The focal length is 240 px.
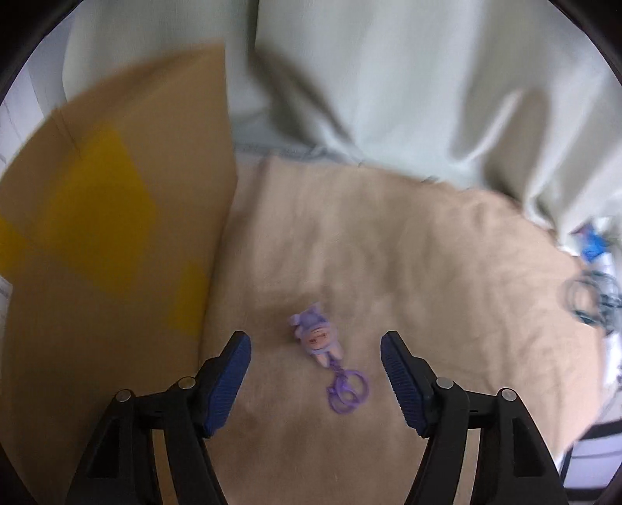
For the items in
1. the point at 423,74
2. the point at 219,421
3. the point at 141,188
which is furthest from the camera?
the point at 423,74

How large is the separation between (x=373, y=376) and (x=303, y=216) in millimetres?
159

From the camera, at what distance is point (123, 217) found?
81 millimetres

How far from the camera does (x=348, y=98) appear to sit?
0.219 m

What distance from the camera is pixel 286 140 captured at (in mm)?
279

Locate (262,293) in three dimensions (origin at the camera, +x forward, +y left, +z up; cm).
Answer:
(19.5, 4.1, -2.6)

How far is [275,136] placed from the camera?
27.9 cm

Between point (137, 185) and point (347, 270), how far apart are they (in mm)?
174

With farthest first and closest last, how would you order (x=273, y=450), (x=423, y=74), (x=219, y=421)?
(x=423, y=74), (x=273, y=450), (x=219, y=421)

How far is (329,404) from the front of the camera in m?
0.157

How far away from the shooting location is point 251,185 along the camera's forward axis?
24.5cm

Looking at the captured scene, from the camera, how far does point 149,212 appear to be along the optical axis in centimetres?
10.3

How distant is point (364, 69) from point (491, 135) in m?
0.194

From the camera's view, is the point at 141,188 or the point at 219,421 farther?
the point at 141,188

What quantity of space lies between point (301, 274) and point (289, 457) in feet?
0.498

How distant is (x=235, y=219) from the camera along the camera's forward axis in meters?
0.225

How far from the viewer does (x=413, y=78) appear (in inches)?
7.52

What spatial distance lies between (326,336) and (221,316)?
0.087m

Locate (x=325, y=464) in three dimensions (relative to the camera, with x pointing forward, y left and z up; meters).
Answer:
(0.130, -0.009, -0.149)

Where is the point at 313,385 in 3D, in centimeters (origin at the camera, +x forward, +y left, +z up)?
(16.4, -0.1, -9.3)

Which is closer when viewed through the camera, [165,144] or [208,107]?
[165,144]

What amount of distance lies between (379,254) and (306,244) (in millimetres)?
70

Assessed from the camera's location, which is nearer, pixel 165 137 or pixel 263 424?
pixel 165 137
